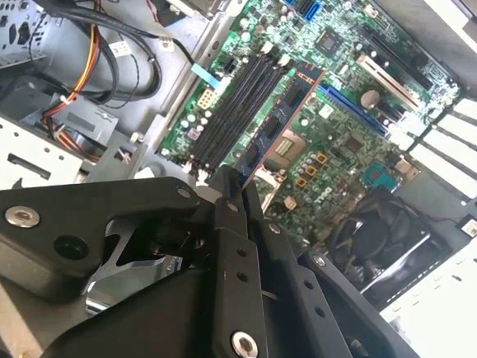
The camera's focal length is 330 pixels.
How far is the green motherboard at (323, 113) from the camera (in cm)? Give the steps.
True span ≈ 25.3 cm
Edge pixels: (220, 50), (415, 170)
Apparent span = √((415 − 220)² + (170 − 50)²) = 229 px
Distance from the camera = focal length × true span ÷ apparent span = 330 × 25.3 ÷ 229 = 36.5 cm
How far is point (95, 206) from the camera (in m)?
0.086
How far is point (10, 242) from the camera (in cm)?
6.5
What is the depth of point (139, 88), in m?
0.353
